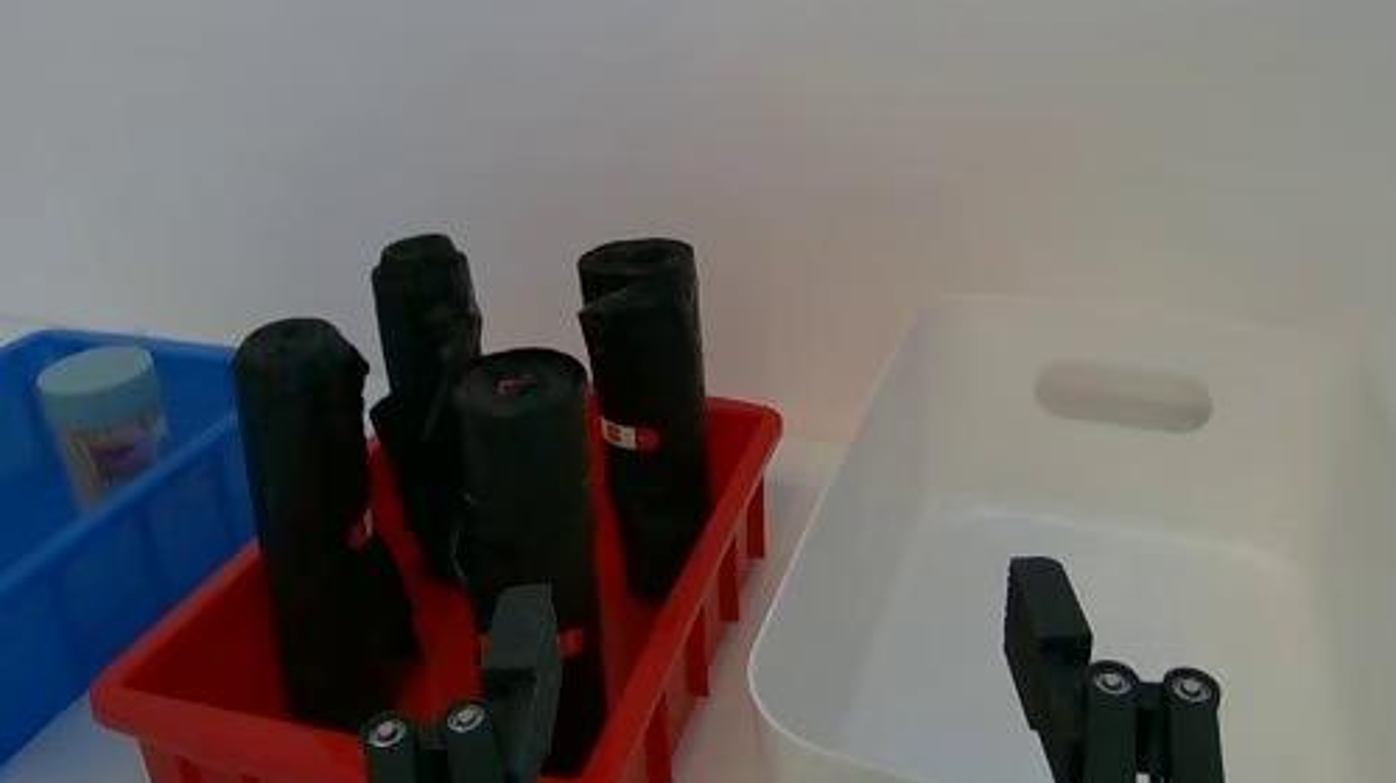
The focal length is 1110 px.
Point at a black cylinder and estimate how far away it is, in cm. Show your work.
Position in the image: (342, 611)
Edge pixels: (257, 535), (367, 517)
Size in pixels = √((367 − 257)² + (535 − 517)²) = 111 px
Real size ≈ 3.7 cm
Distance = focal length × real size ÷ size in pixels = 1110 × 3.7 ÷ 111 = 37.0 cm
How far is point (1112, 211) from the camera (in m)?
0.533
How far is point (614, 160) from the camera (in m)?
0.600
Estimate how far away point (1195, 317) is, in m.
0.492
